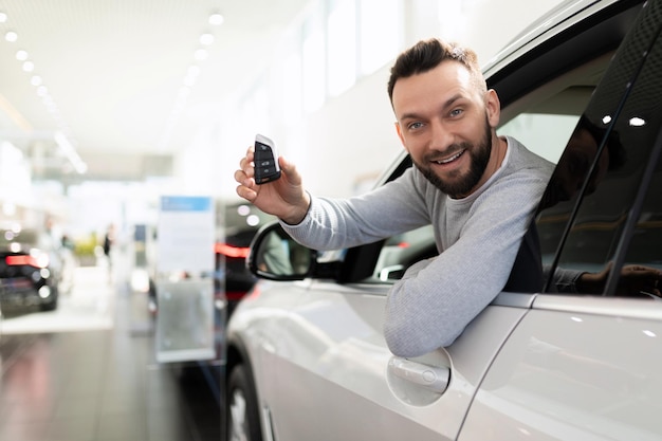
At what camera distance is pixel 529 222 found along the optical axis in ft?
3.81

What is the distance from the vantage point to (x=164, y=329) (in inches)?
230

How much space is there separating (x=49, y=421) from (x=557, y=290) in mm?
4172

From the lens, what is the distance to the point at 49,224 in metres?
11.6

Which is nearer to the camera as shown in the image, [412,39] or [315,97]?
[412,39]

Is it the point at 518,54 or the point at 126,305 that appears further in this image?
the point at 126,305

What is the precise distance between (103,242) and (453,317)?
17.8 meters

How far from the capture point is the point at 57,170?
12.1 metres

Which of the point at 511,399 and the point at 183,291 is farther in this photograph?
the point at 183,291

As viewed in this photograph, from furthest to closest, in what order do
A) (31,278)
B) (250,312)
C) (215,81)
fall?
(215,81)
(31,278)
(250,312)

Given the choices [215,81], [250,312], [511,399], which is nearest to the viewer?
[511,399]

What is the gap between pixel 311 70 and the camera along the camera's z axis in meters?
12.7

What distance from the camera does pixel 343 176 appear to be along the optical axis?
10492 millimetres

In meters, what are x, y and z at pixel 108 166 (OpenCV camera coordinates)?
(-8.06, -1.95, 24.61)

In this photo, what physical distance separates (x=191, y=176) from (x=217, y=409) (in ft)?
75.0

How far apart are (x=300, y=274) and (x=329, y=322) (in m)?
0.28

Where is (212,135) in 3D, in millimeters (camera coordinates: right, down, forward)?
(-4036, -2870, 23062)

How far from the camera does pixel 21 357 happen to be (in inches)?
273

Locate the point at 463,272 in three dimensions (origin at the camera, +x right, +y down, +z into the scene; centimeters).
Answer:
(22, 8, 110)

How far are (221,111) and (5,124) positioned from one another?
8588 mm

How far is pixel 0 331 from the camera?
8.82 metres

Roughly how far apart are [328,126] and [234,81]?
5.52m

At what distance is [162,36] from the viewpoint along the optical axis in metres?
11.7
